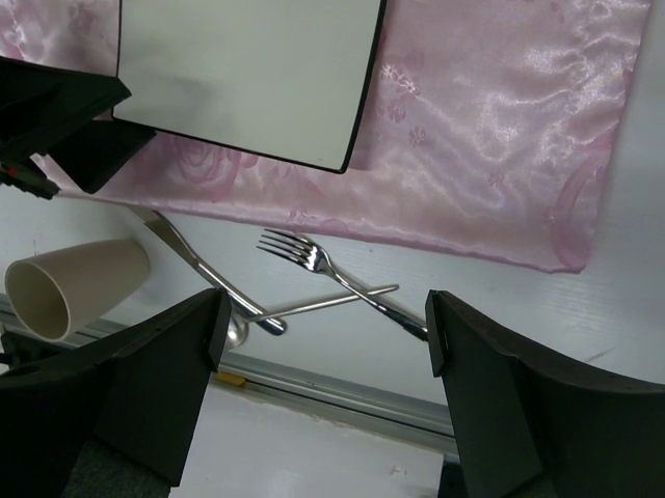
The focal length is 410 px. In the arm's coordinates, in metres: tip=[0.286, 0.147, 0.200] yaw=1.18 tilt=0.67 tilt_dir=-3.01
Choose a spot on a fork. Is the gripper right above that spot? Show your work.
Fork: at (294, 248)
Going straight down, the gripper lands at: (421, 206)
Error right in the picture ≈ -0.110 m
Error up in the picture ≈ -0.048 m
Picture right, in the arm's axes = (cos(yaw), sin(yaw)) = (cos(1.18), sin(1.18)) = (0.381, 0.925)
Picture up, in the arm's axes = (-sin(yaw), cos(yaw)) = (-0.925, 0.381)
Move = error right * picture right + error up * picture up = -0.110 * (0.381, 0.925) + (-0.048) * (-0.925, 0.381) = (0.002, -0.120) m
New position = tip + move = (0.286, 0.147) + (0.002, -0.120) = (0.288, 0.027) m
Distance to move = sqrt(0.002^2 + (-0.120)^2) = 0.120 m
Lined up (within 0.02 m)? 0.120 >= 0.02, so no
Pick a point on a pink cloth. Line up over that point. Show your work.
Pink cloth: at (497, 99)
Going straight down, the gripper lands at: (421, 206)
Error right in the picture ≈ 0.046 m
Error up in the picture ≈ 0.075 m
Picture right, in the arm's axes = (cos(yaw), sin(yaw)) = (cos(1.18), sin(1.18)) = (0.381, 0.925)
Picture up, in the arm's axes = (-sin(yaw), cos(yaw)) = (-0.925, 0.381)
Move = error right * picture right + error up * picture up = 0.046 * (0.381, 0.925) + 0.075 * (-0.925, 0.381) = (-0.052, 0.071) m
New position = tip + move = (0.286, 0.147) + (-0.052, 0.071) = (0.234, 0.218) m
Distance to move = sqrt((-0.052)^2 + 0.071^2) = 0.088 m
Lined up before the move (within 0.02 m)? 0.088 >= 0.02, so no
